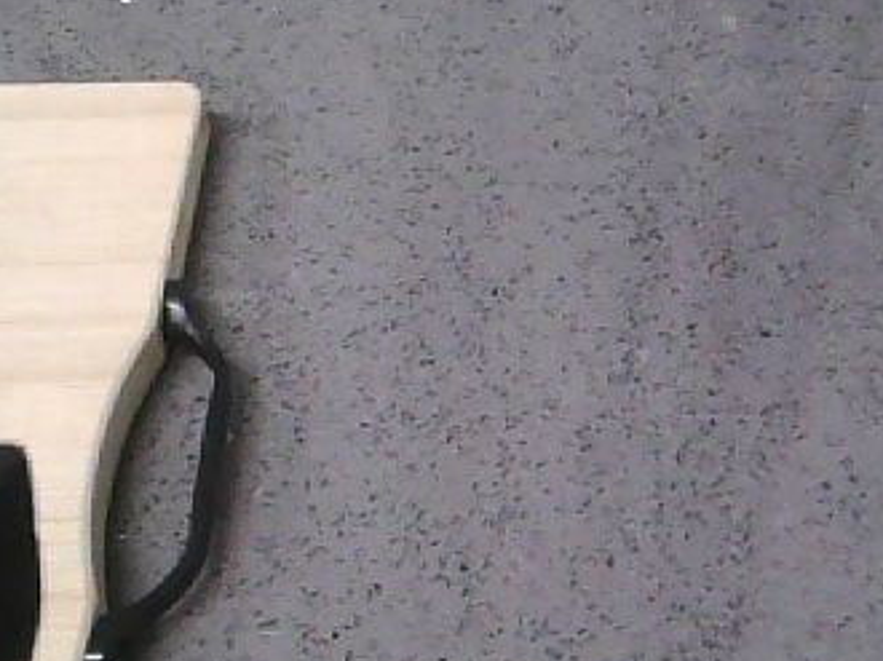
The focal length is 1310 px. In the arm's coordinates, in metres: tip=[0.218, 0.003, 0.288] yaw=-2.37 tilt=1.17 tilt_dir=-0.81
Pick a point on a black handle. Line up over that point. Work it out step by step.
Black handle: pixel (140, 616)
Spot straight below the gripper: below the image
Offset right in the image ≈ -0.082 m
Offset up in the image ≈ 0.084 m
Image right, in the arm's axes = (cos(yaw), sin(yaw)) = (cos(-2.37), sin(-2.37)) = (-0.717, -0.697)
Image up, in the arm's axes = (-sin(yaw), cos(yaw)) = (0.697, -0.717)
Move = offset right × image right + offset up × image up = -0.082 × (-0.717, -0.697) + 0.084 × (0.697, -0.717) = (0.117, -0.003) m
New position = tip + move = (0.218, 0.003) + (0.117, -0.003) = (0.335, 0.000) m
Distance to move = √(0.117² + (-0.003)²) = 0.117 m
Lined up already (within 0.02 m)? 0.117 ≥ 0.02, so no
